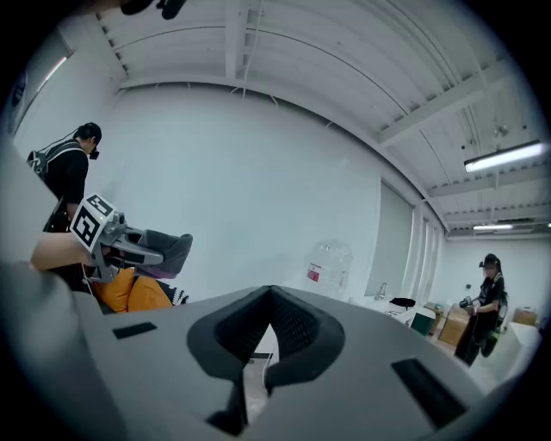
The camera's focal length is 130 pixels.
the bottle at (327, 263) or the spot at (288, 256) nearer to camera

Should be the bottle at (327, 263).

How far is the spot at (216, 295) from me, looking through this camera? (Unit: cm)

Maybe 90.4 centimetres.

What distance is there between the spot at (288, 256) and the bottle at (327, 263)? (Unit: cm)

~39.8 centimetres

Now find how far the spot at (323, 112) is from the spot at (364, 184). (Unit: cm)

Somewhere around 95.4 centimetres.

